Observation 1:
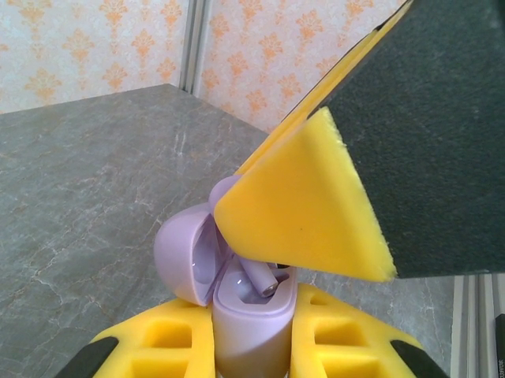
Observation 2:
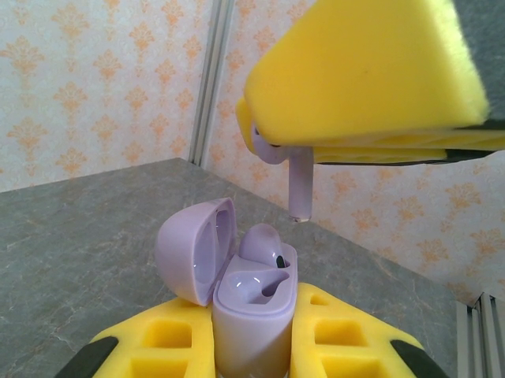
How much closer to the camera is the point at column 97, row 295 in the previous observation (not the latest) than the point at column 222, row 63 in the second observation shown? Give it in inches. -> 19.5 inches
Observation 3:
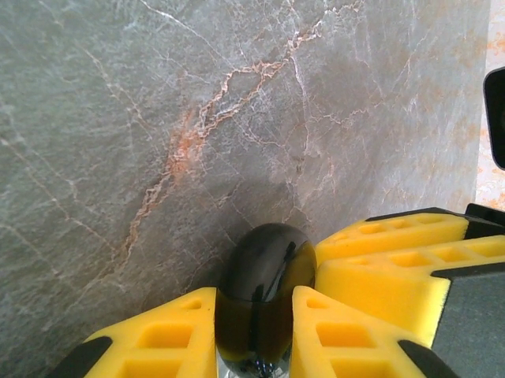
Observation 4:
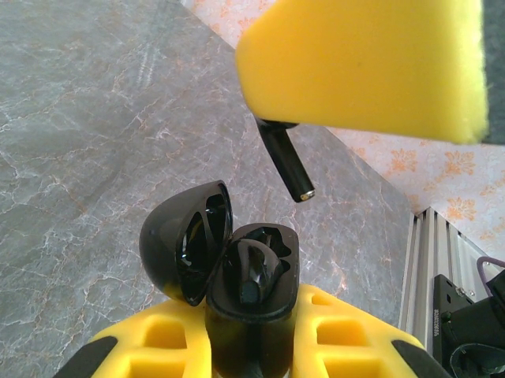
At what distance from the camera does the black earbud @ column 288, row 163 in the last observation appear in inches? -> 2.7 inches
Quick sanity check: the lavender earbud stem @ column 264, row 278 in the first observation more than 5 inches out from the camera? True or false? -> False
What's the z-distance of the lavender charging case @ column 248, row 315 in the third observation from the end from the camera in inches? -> 2.6 inches
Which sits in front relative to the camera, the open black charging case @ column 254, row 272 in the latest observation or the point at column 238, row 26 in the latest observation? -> The open black charging case @ column 254, row 272 in the latest observation
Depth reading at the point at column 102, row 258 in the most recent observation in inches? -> 8.6 inches
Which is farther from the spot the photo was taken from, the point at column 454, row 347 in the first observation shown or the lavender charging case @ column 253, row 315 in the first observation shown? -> The point at column 454, row 347 in the first observation shown
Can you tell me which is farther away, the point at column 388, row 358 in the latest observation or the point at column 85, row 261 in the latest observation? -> The point at column 85, row 261 in the latest observation
